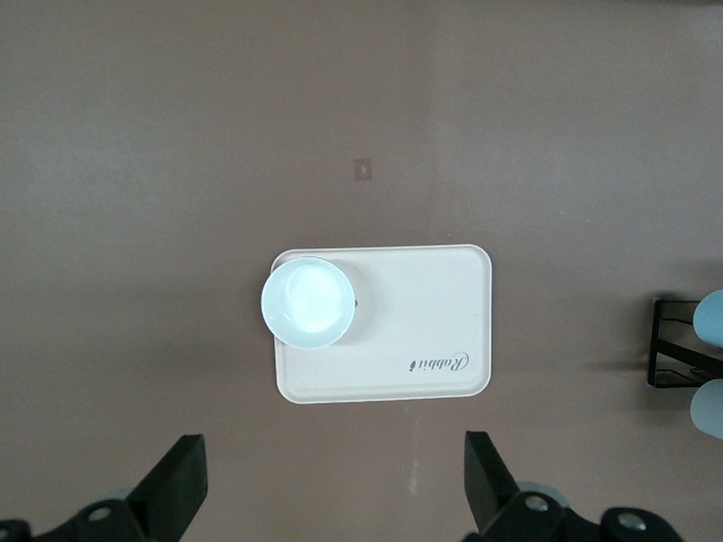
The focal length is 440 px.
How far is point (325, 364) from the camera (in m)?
0.62
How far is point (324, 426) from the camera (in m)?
0.64
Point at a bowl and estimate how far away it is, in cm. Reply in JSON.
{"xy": [307, 296], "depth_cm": 59.3}
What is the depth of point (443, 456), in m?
0.65
